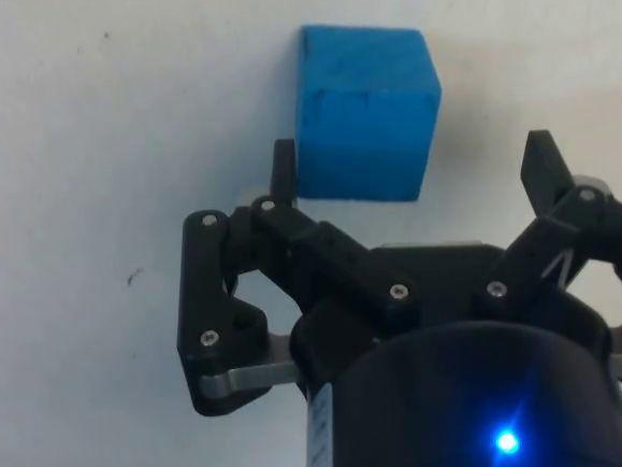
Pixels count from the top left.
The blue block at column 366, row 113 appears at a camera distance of 232 millimetres.
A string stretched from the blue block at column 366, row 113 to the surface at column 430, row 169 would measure 87 millimetres.
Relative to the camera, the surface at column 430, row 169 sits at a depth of 309 millimetres.
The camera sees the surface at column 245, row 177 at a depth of 312 millimetres.
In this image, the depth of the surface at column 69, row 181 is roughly 314 millimetres.
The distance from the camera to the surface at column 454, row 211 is 326 millimetres.
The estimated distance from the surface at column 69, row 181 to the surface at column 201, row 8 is 111 millimetres.
